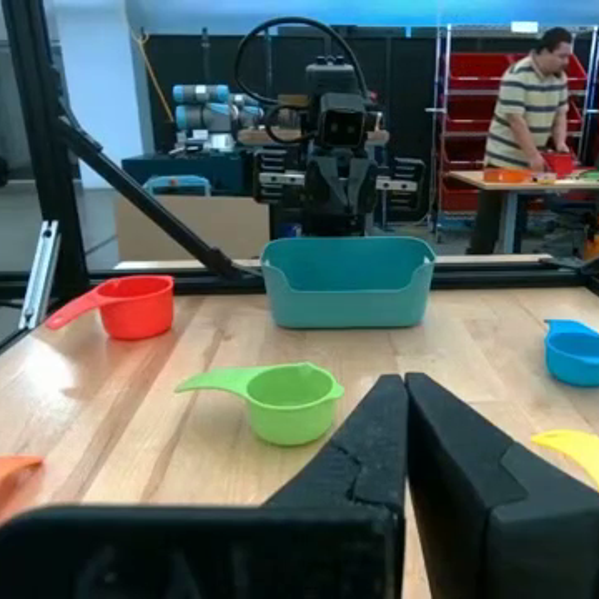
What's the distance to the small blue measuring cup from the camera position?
around 507 mm
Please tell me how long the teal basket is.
around 178 mm
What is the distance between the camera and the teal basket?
around 575 mm
